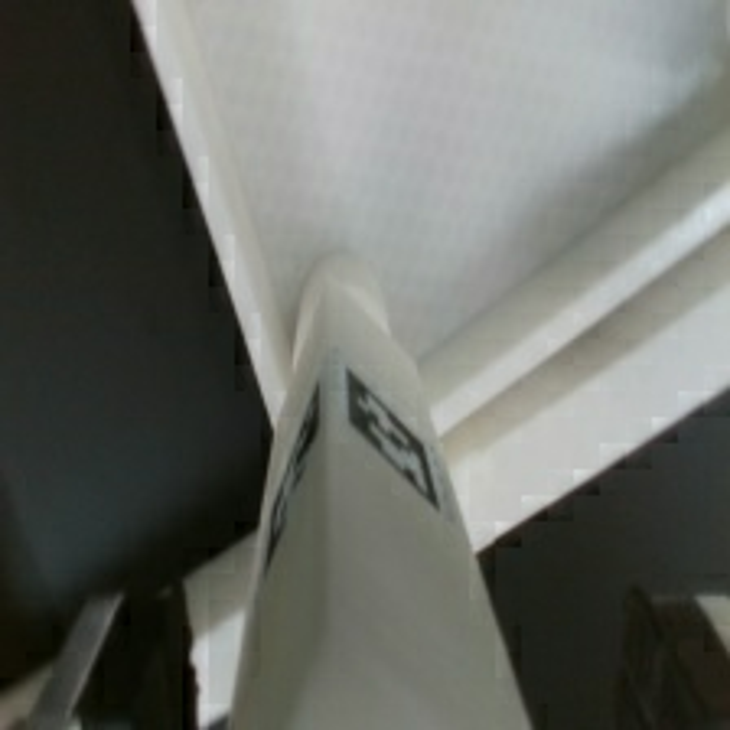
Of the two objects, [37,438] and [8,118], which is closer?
[8,118]

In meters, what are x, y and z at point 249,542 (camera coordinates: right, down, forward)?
(-0.048, 0.041, 0.204)

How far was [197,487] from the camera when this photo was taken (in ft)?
0.67

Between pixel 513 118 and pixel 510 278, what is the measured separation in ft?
0.11

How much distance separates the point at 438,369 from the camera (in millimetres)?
184

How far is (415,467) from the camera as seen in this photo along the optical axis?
9.9 cm

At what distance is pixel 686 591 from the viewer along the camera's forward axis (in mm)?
230

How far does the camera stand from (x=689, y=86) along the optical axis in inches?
7.23

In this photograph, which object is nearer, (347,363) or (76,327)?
(347,363)

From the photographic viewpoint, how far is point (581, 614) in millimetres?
228

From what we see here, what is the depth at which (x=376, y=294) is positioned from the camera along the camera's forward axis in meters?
0.18

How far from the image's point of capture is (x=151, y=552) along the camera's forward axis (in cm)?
20.8

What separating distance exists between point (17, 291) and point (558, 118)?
195 mm

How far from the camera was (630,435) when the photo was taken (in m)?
0.18

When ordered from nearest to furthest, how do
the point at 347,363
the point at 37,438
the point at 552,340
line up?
the point at 347,363 → the point at 552,340 → the point at 37,438

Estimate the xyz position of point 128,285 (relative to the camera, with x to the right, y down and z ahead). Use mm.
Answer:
(-87, -15, 186)

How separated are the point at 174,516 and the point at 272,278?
2.74 inches

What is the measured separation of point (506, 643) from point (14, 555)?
8.01 inches

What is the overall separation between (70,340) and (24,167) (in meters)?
0.04

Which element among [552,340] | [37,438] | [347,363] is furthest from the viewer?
[37,438]

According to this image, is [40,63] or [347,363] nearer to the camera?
[347,363]

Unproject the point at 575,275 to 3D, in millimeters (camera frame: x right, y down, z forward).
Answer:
(70, -16, 177)

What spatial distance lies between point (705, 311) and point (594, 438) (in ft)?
0.14
